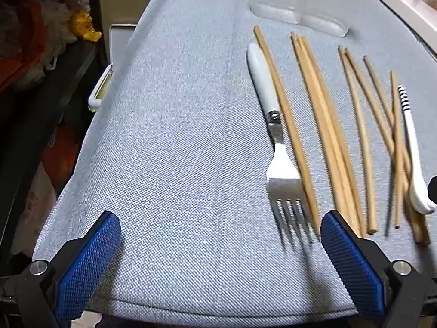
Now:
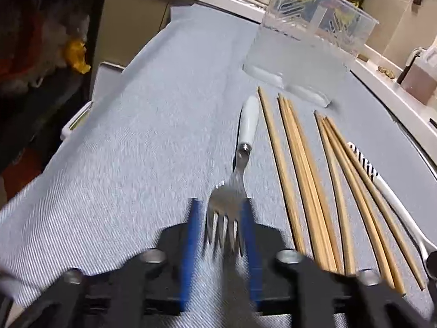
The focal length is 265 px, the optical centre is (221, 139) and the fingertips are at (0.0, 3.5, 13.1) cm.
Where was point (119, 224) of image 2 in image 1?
[149, 217]
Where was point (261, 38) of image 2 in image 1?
out of view
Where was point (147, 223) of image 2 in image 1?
[174, 211]
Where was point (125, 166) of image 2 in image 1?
[144, 156]
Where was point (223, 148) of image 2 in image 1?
[238, 110]
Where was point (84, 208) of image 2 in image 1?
[113, 209]
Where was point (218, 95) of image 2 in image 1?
[227, 47]
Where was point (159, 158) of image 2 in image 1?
[175, 138]
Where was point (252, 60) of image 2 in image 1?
out of view
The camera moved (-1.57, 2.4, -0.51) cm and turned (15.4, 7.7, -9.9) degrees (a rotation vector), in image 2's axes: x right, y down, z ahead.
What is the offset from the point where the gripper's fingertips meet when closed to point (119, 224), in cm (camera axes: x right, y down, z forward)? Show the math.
Same point in image 1: (149, 217)
Lens distortion: large, but it has little effect on this depth
Corrected for the turn = (149, 217) rotated by (-15.4, -7.7, 9.9) degrees = (75, 290)
Shift in y = 290 - 224 = 66 px
Pixels from centre = 290 - 139 = 151 px
Depth = (focal length · move down - pixels from centre · move ahead) / shift = (265 · 2.4 - 151 · (-0.51)) / 66 = (636 - (-77.01)) / 66 = 713.01 / 66 = 10.8 cm
Right of the camera ≈ -4.6 cm
Down from the camera ≈ 3.8 cm
Offset = (right, down, depth) - fingertips = (-4.6, 3.8, 10.8) - (0.0, 3.5, 13.1) = (-4.6, 0.3, -2.3) cm
Between the fingers? maybe
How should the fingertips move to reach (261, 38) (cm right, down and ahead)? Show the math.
Same point in image 1: out of view, so can't triangulate
Depth by eye ≈ 33.1 cm
Right of the camera ≈ 5.3 cm
Down from the camera ≈ -13.5 cm
Offset = (right, down, depth) - fingertips = (5.3, -13.5, 33.1) - (0.0, 3.5, 13.1) = (5.3, -17.0, 20.0) cm
Between the fingers? no
